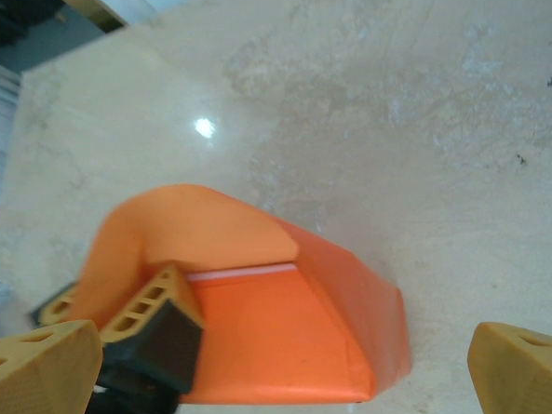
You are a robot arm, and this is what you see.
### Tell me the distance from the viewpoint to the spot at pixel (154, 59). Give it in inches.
It's roughly 21.1 in from the lens.

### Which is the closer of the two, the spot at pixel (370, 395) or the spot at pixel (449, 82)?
It's the spot at pixel (370, 395).

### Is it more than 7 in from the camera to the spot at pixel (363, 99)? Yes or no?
yes

